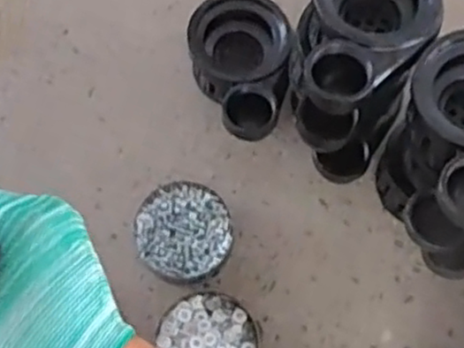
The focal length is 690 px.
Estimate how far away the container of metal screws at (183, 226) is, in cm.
94.0
